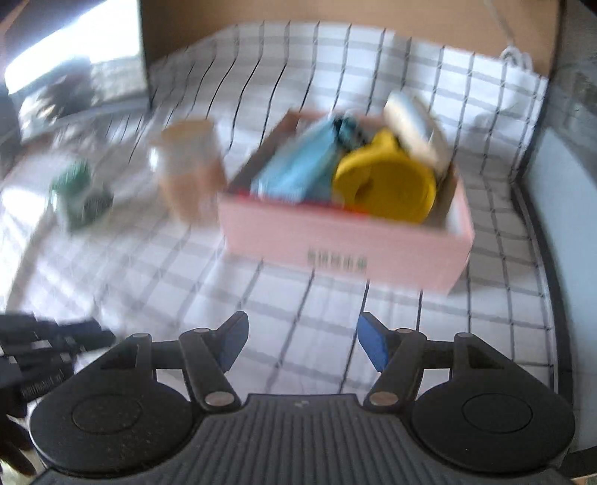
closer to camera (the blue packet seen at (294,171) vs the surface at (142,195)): the blue packet seen at (294,171)
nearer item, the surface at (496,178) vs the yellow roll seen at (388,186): the yellow roll seen at (388,186)
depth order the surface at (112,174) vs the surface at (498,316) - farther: the surface at (112,174)
